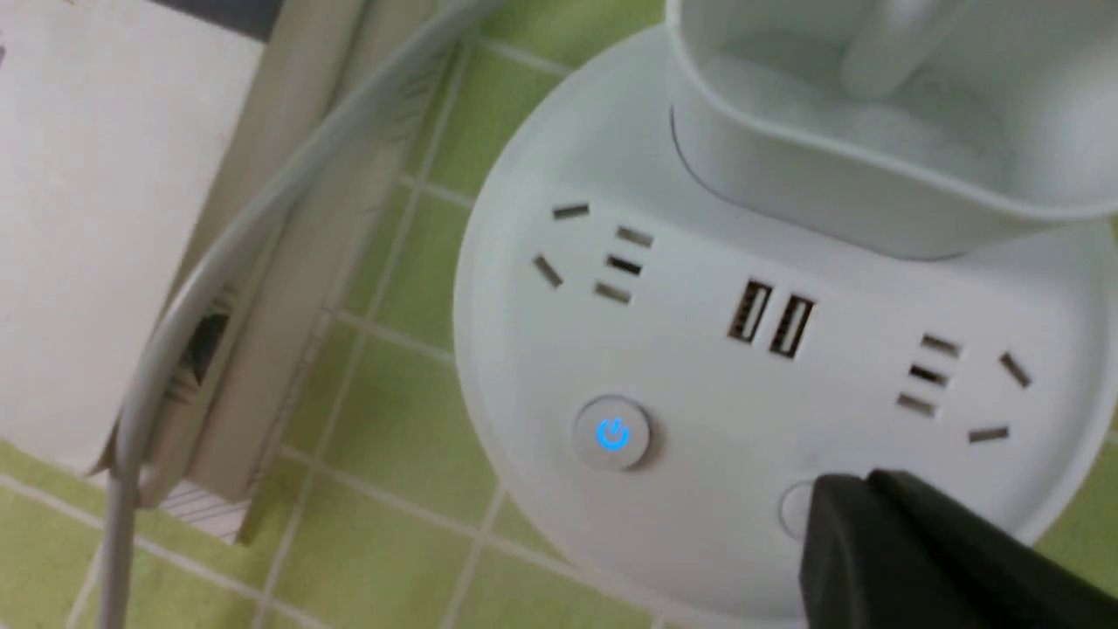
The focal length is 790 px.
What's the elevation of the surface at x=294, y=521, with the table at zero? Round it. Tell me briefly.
It's 0 centimeters up.
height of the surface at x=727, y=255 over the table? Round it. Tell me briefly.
Its height is 3 centimeters.
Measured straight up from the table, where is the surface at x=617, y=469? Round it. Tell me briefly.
It's 3 centimeters up.
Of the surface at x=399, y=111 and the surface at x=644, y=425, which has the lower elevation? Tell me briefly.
The surface at x=399, y=111 is lower.
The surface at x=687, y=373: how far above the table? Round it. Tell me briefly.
Its height is 3 centimeters.
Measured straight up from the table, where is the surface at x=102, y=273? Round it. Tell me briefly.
It's 4 centimeters up.
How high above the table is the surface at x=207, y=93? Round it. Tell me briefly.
It's 4 centimeters up.
